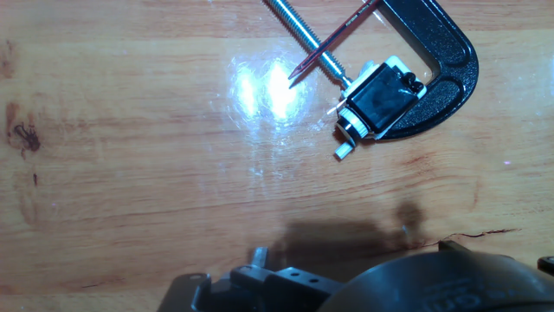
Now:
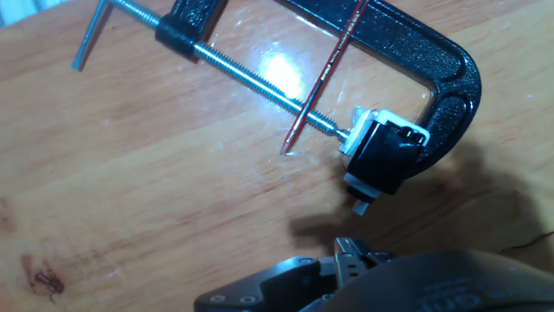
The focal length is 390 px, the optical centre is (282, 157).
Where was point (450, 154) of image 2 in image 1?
[433, 134]
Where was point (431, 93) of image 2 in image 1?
[433, 73]
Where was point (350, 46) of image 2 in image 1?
[377, 10]
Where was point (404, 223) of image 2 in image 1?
[375, 183]
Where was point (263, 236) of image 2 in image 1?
[245, 156]
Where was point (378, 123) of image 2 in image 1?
[386, 65]
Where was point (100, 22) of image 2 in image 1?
out of view
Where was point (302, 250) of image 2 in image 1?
[277, 181]
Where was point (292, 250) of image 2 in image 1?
[267, 177]
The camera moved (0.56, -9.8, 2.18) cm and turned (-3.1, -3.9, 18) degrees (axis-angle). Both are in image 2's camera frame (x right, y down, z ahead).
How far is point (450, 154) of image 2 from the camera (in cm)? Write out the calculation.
In image 1: (433, 134)
Lens distortion: small
Without the rotation = (433, 134) rotated by (3.1, 3.9, -18) degrees = (447, 61)
Parallax in y = 61 - 154 = -93 px
Pixels from centre = 61 - 157 = -96 px
Depth = (focal length * move down - pixels from centre * move ahead) / parallax = (390 * (-9.8) - (-96) * 2.18) / (-93) = (-3822 - (-209.28)) / (-93) = -3612.72 / (-93) = 38.8 cm
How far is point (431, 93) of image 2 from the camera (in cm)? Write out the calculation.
In image 1: (433, 73)
Lens distortion: small
Without the rotation = (433, 73) rotated by (3.1, 3.9, -18) degrees = (428, -1)
Parallax in y = -1 - 93 = -94 px
Pixels from centre = -1 - 157 = -158 px
Depth = (focal length * move down - pixels from centre * move ahead) / parallax = (390 * (-9.8) - (-158) * 2.18) / (-94) = (-3822 - (-344.44)) / (-94) = -3477.56 / (-94) = 37.0 cm
